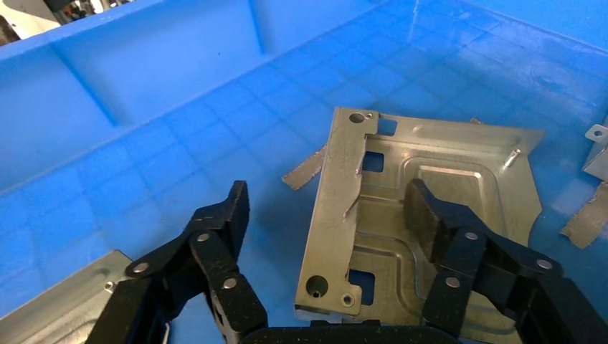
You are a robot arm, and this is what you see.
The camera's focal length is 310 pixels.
distance from camera to the spot at pixel (403,264) (cm)	15.9
distance from camera to the sheet-metal pan at pixel (385,218) (cm)	17.4
distance from camera to the spot at pixel (55,92) (cm)	20.4
distance from camera to the spot at pixel (582,108) (cm)	22.6
distance from camera to the spot at pixel (394,169) (cm)	19.3
distance from camera to the spot at pixel (300,56) (cm)	29.6
range the spot at pixel (183,173) to the sheet-metal pan at pixel (385,218) (cm)	13.8
